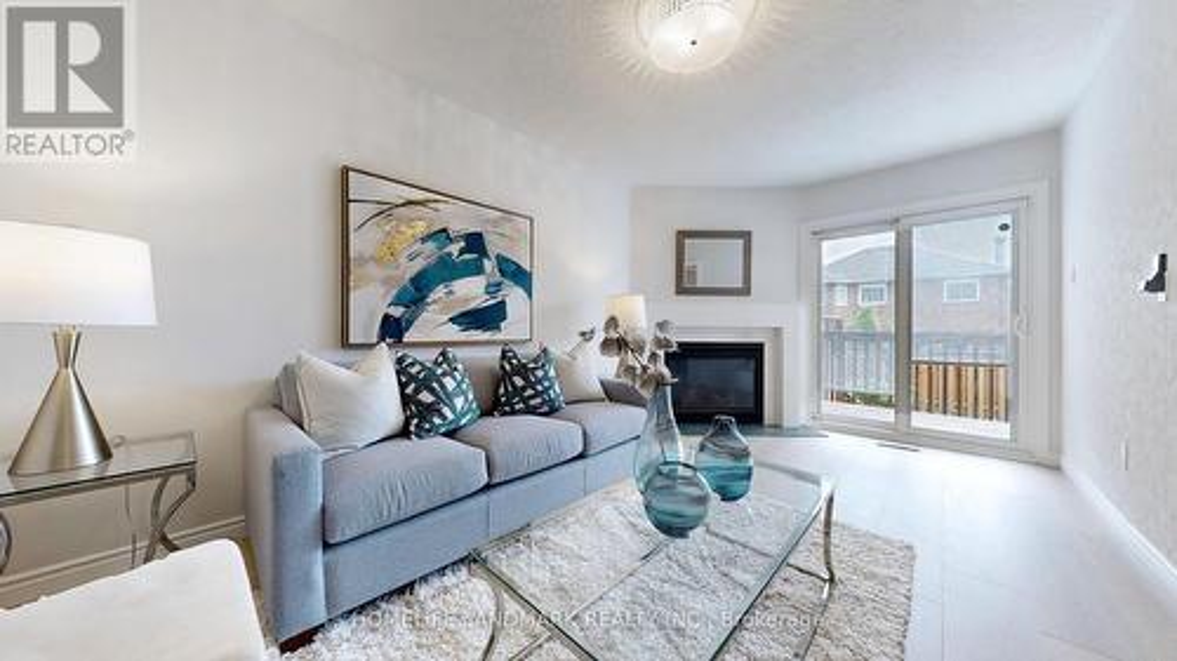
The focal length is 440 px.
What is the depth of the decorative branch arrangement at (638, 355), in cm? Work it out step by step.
Edges: (609, 316), (673, 383)
Real size ≈ 30.5 cm
Size in pixels = √((673 - 609)² + (383 - 316)²) = 93 px
Depth = focal length × real size / size in pixels = 440 × 30.5 / 93 = 144.3 cm
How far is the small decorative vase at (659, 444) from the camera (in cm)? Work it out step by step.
Edges: (670, 382), (641, 493)
Real size ≈ 38.2 cm
Size in pixels = √((670 - 641)² + (493 - 382)²) = 115 px
Depth = focal length × real size / size in pixels = 440 × 38.2 / 115 = 146.2 cm
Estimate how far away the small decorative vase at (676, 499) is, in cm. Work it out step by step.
Edges: (677, 460), (677, 538)
Real size ≈ 23.6 cm
Size in pixels = 538 - 460 = 78 px
Depth = focal length × real size / size in pixels = 440 × 23.6 / 78 = 133.1 cm
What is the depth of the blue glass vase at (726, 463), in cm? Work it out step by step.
Edges: (723, 414), (723, 501)
Real size ≈ 29.3 cm
Size in pixels = 501 - 414 = 87 px
Depth = focal length × real size / size in pixels = 440 × 29.3 / 87 = 148.2 cm
